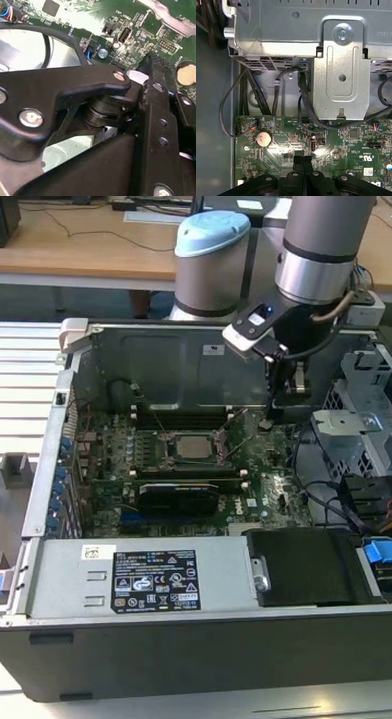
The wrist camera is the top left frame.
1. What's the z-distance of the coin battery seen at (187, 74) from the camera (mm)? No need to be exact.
roughly 211 millimetres
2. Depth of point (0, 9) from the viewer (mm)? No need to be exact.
roughly 210 millimetres
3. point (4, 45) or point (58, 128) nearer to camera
point (58, 128)
